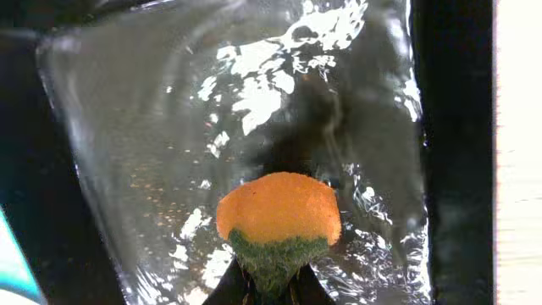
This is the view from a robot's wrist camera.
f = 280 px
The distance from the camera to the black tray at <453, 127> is 10.5 centimetres.
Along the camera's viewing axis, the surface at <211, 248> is 15.1 centimetres out.
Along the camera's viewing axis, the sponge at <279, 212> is 8.5 centimetres out.
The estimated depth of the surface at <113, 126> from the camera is 13.8 centimetres.
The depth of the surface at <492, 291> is 10.4 centimetres.
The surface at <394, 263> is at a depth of 14.3 centimetres.
